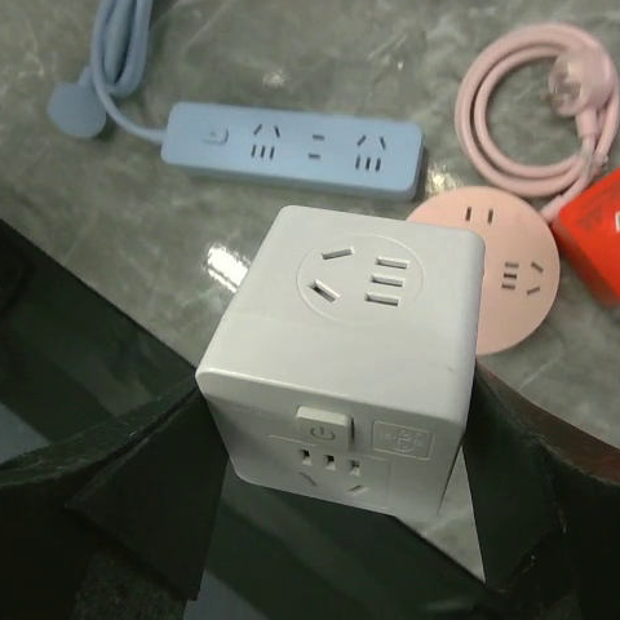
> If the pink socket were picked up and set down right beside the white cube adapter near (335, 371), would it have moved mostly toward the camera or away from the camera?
Toward the camera.
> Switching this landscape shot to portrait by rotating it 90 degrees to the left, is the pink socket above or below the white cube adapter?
Above.
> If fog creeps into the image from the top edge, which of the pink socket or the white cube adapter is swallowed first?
The pink socket.
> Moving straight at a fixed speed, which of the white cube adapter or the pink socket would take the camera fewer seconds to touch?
The white cube adapter.
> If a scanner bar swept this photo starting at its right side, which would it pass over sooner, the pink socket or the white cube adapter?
The pink socket.
